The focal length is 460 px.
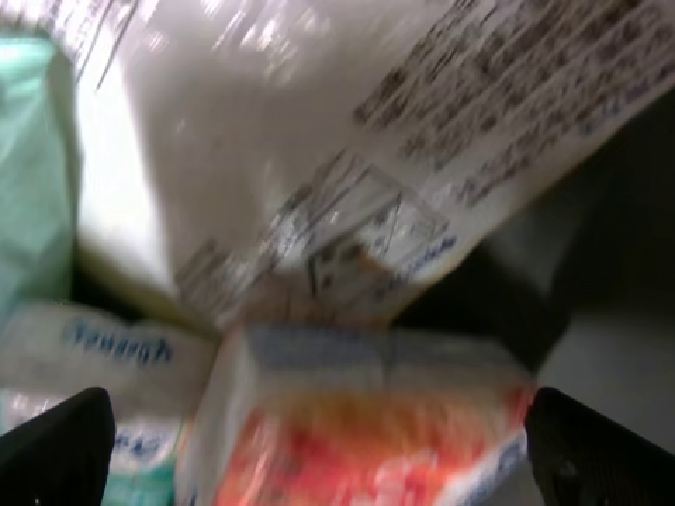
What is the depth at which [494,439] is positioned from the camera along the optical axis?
0.093 meters

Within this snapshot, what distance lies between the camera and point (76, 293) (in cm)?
12.6

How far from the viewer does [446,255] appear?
0.088 meters

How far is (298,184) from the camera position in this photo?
0.079 metres

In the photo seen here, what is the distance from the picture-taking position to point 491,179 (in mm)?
76

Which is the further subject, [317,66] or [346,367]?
[346,367]

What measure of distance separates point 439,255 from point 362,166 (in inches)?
0.96

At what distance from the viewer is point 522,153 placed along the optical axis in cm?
7.3

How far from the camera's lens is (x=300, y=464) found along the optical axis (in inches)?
3.11

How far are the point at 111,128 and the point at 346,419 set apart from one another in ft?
0.218

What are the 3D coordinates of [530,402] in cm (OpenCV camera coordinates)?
(4.1, 3.2, 10.0)

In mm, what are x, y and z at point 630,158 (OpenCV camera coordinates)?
(57, -19, 91)

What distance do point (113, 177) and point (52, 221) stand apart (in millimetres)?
20

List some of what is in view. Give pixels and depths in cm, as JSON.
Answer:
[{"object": "orange packet", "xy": [370, 413], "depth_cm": 8.4}]

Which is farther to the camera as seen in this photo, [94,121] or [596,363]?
[596,363]

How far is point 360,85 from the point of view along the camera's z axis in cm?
6.7

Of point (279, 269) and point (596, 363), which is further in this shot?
point (596, 363)
